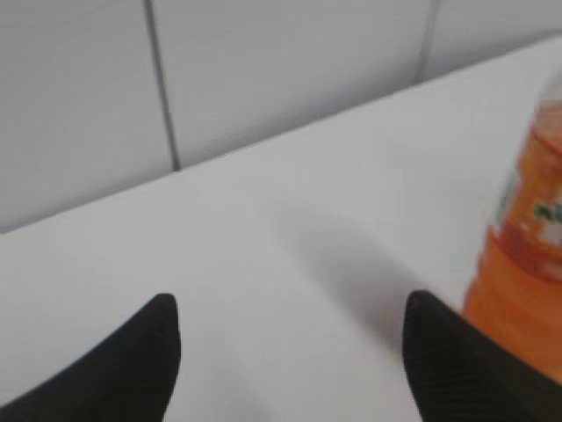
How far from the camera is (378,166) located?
0.419 meters

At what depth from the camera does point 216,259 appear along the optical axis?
33.6 cm

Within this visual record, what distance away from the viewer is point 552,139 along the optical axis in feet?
0.495

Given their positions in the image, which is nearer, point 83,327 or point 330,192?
point 83,327

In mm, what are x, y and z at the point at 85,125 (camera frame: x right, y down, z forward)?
(-174, -63, 387)

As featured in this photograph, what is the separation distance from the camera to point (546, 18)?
67.7cm

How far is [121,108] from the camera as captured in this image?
40.1 cm

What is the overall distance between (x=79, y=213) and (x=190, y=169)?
0.108 meters

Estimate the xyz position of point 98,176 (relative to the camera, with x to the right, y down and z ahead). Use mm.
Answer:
(-175, -20, 418)

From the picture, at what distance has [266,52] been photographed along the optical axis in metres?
0.472

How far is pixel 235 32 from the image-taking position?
1.430ft

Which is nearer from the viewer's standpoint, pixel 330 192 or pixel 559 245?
pixel 559 245

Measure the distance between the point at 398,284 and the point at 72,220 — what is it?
27.8cm

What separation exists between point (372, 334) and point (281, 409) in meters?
0.075

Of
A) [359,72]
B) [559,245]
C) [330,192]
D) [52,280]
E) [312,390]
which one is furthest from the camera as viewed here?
[359,72]

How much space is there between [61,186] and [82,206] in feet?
0.094

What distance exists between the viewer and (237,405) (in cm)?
25.1

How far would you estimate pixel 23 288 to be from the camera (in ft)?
1.060

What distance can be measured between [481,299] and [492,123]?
0.310 metres

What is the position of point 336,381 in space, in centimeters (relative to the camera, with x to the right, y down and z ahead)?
(3.3, 11.0, 25.9)

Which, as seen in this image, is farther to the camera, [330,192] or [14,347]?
[330,192]

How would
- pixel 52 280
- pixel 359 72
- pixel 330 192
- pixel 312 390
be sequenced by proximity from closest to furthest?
pixel 312 390
pixel 52 280
pixel 330 192
pixel 359 72

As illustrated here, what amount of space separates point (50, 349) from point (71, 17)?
0.806ft
